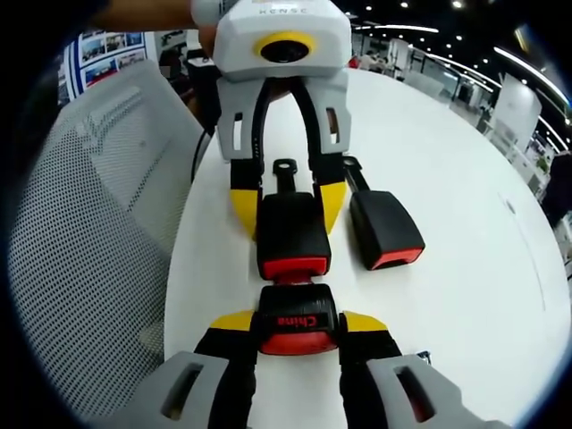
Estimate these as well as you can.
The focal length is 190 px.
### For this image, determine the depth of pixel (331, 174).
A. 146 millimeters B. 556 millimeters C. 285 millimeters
A

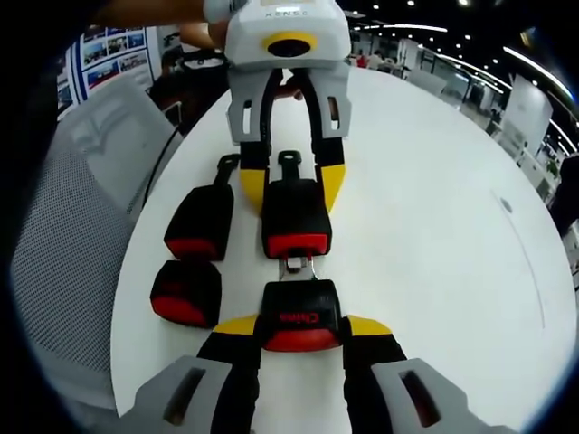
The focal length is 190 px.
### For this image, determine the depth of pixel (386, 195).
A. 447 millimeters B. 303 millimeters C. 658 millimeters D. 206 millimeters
D

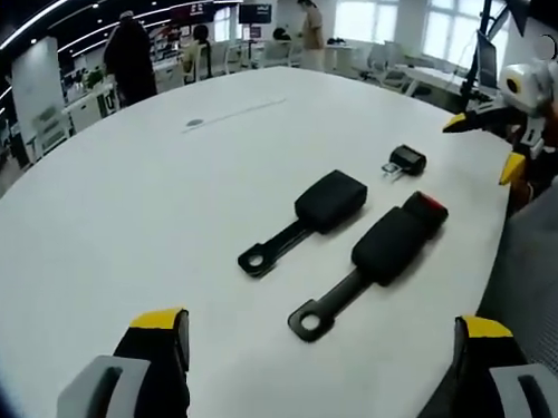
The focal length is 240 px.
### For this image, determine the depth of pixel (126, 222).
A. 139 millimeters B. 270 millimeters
B

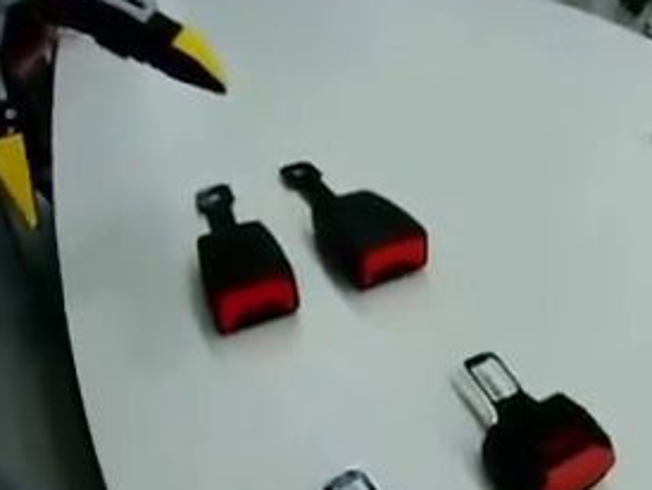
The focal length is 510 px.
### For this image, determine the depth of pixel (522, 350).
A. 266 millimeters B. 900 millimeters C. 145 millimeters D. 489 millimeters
A

